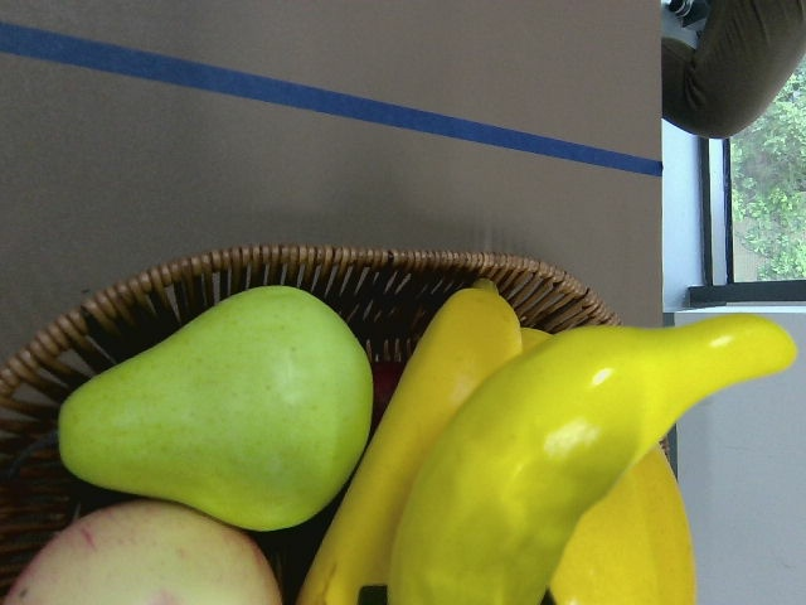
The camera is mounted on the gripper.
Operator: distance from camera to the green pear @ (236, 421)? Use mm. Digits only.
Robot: 174
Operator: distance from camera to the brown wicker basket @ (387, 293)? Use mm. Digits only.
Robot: 236
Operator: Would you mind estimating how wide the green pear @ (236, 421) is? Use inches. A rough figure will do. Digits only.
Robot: 3
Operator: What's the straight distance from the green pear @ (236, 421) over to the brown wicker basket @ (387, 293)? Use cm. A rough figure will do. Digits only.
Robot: 9
